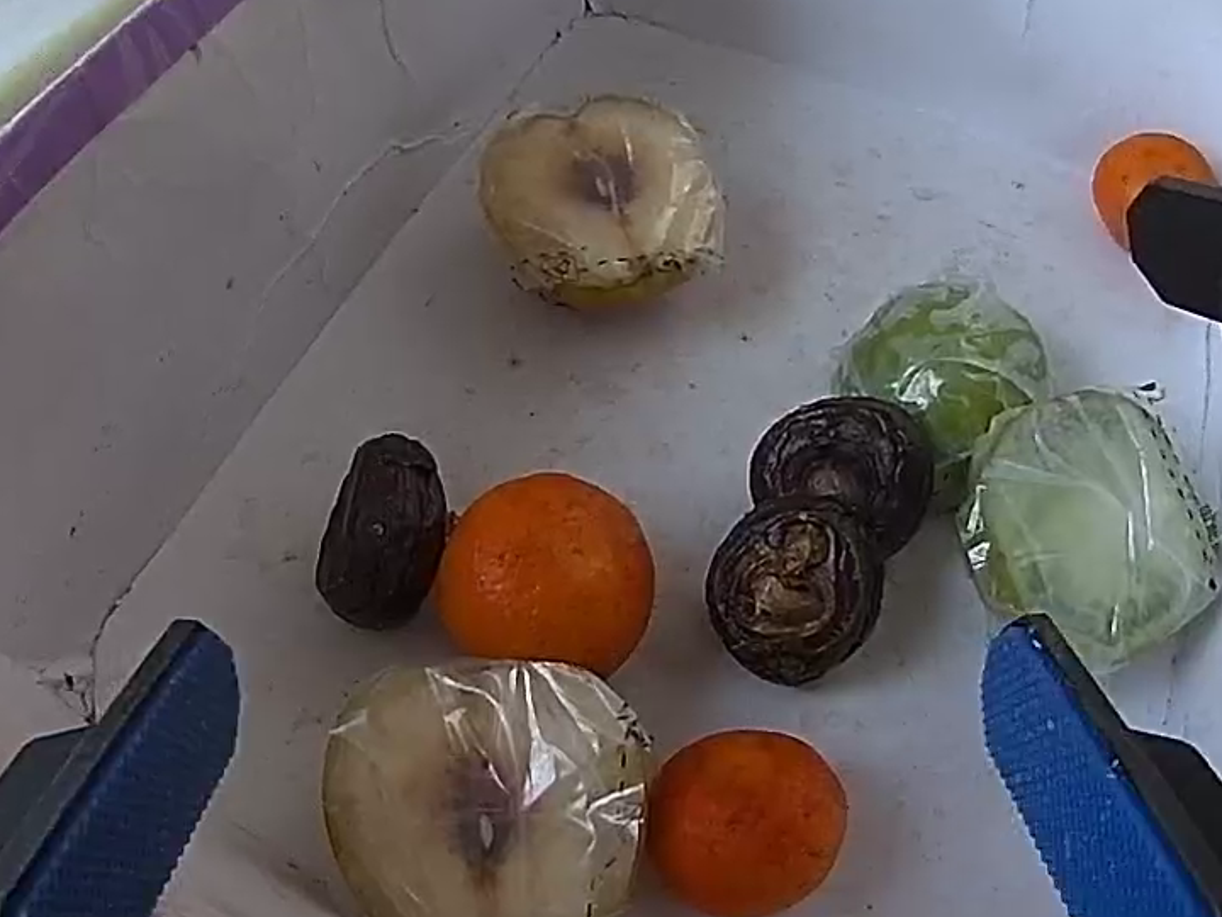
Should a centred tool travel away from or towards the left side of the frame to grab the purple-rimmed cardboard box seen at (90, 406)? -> towards
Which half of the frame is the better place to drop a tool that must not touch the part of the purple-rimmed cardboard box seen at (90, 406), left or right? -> right
